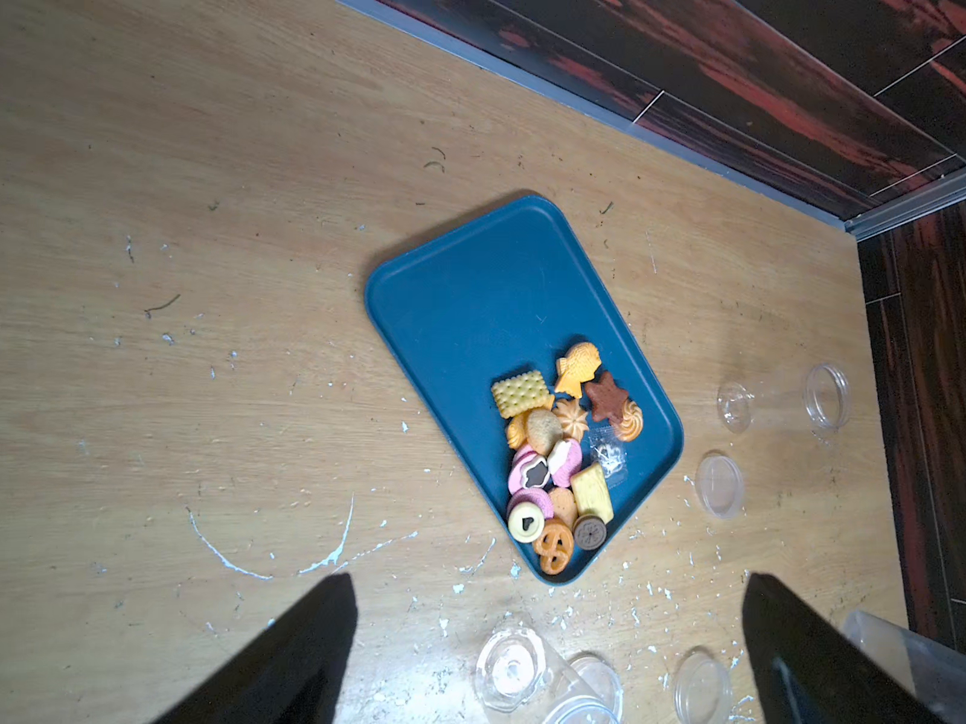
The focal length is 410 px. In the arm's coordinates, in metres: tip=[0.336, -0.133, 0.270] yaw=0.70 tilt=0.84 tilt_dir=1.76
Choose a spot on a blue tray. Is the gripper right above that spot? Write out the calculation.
Blue tray: at (482, 305)
Where the gripper would land: (385, 511)
Gap right in the picture ≈ 0.070 m
Gap up in the picture ≈ 0.169 m
Picture right, in the arm's axes = (cos(yaw), sin(yaw)) = (cos(0.70), sin(0.70)) = (0.765, 0.644)
Picture up, in the arm's axes = (-sin(yaw), cos(yaw)) = (-0.644, 0.765)
Move = gap right · picture right + gap up · picture up = 0.070 · (0.765, 0.644) + 0.169 · (-0.644, 0.765) = (-0.055, 0.174) m
Goal = tip + move = (0.336, -0.133) + (-0.055, 0.174) = (0.281, 0.041) m
Length of the move = √((-0.055)² + 0.174²) = 0.182 m
Lined up (within 0.02 m)? 0.182 ≥ 0.02, so no
